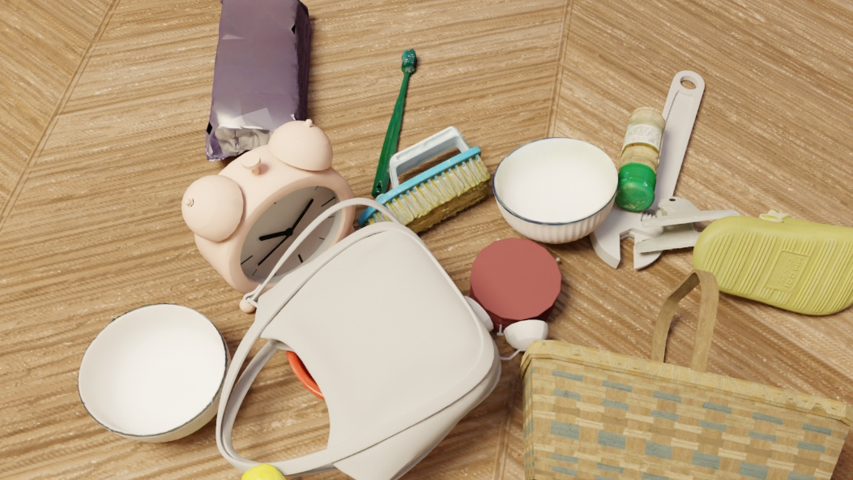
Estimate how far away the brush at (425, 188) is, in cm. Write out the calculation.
Edges: (357, 220), (480, 155)
Real span across the view: about 13.5 cm
Span in pixels = sqrt((480 - 357)^2 + (220 - 155)^2) = 139 px
Focal length: about 740 px
Distance from the camera = focal length * real span / span in pixels = 740 * 13.5 / 139 = 71.9 cm
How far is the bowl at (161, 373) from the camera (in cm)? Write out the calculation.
Edges: (78, 370), (226, 369)
Real span across the view: about 12.3 cm
Span in pixels = sqrt((226 - 78)^2 + (370 - 369)^2) = 148 px
Distance from the camera = focal length * real span / span in pixels = 740 * 12.3 / 148 = 61.5 cm
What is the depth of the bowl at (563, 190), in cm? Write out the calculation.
Edges: (493, 189), (617, 189)
Real span across the view: about 12.0 cm
Span in pixels = 617 - 493 = 124 px
Distance from the camera = focal length * real span / span in pixels = 740 * 12.0 / 124 = 71.6 cm
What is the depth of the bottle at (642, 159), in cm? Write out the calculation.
Edges: (646, 106), (631, 211)
Real span across the view: about 10.7 cm
Span in pixels = sqrt((646 - 631)^2 + (211 - 106)^2) = 106 px
Distance from the camera = focal length * real span / span in pixels = 740 * 10.7 / 106 = 74.7 cm
